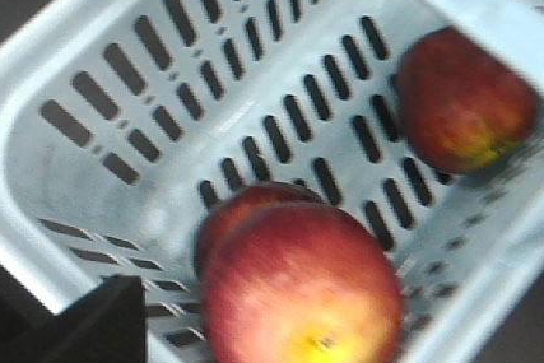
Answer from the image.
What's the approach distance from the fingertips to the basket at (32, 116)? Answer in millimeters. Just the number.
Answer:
121
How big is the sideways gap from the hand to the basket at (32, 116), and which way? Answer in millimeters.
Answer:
left: 120
